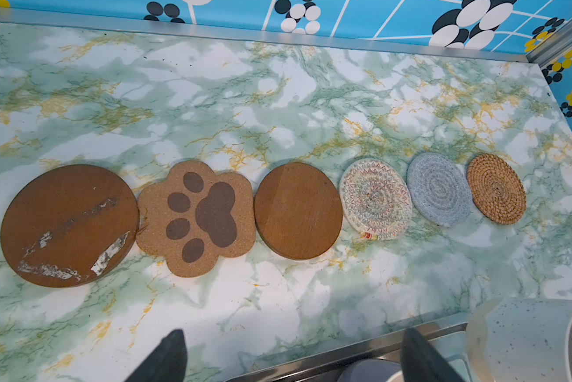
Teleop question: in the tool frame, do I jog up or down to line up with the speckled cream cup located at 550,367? For pointing at the speckled cream cup located at 550,367, the required vertical shift in the tool frame is down.
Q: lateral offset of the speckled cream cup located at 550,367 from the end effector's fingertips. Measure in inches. The left-right offset of the speckled cream cup located at 550,367 with respect to the end effector is 7.4 inches right.
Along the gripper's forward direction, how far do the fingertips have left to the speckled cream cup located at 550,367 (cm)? Measured along the approach axis, the fingertips are short of the speckled cream cup located at 550,367 by 6.8 centimetres.
